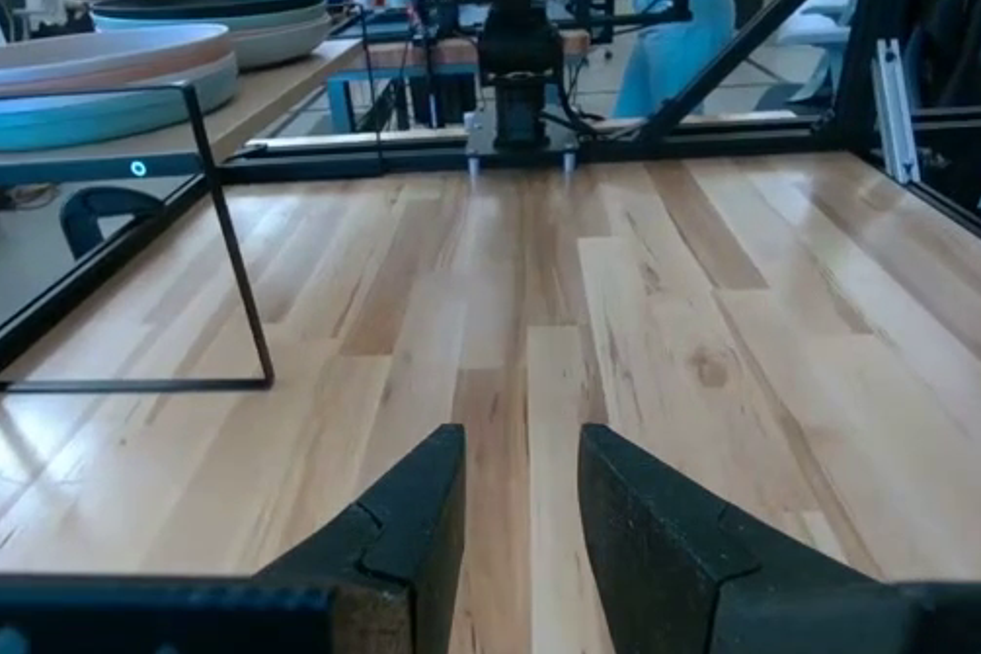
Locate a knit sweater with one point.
This photo doesn't show any knit sweater.
